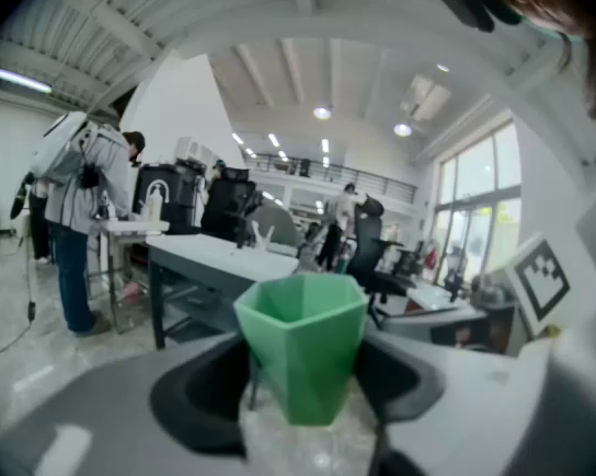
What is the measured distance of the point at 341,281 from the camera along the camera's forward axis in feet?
0.37

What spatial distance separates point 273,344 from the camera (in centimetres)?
7.5

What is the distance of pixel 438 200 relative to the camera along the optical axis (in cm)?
478.3

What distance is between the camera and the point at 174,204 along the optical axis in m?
1.36

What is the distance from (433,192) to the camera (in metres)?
4.82

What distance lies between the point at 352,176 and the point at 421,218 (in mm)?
3058

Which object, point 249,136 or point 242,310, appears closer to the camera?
point 242,310

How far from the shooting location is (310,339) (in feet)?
0.24

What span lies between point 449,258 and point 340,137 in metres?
5.59

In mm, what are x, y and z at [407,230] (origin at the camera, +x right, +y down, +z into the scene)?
(4273, -363, 5811)

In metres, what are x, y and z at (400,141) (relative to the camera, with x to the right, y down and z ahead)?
(4.032, -3.930, 5.538)

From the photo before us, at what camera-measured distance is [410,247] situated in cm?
558.8

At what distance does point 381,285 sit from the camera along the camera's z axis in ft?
3.73

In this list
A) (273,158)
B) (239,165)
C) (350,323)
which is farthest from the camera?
(273,158)

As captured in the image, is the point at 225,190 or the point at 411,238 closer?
the point at 225,190

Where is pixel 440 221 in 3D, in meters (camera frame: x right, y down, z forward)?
(4.722, -0.635, 4.470)

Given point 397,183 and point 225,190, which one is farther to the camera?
point 397,183

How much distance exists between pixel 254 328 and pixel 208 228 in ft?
5.58

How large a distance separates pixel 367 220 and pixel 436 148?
576.0cm

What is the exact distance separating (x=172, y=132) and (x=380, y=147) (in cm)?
662.6

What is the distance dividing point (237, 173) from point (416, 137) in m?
7.29

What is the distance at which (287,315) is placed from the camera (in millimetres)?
120

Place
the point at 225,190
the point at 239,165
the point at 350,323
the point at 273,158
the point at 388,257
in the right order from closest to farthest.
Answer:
the point at 350,323, the point at 225,190, the point at 239,165, the point at 388,257, the point at 273,158
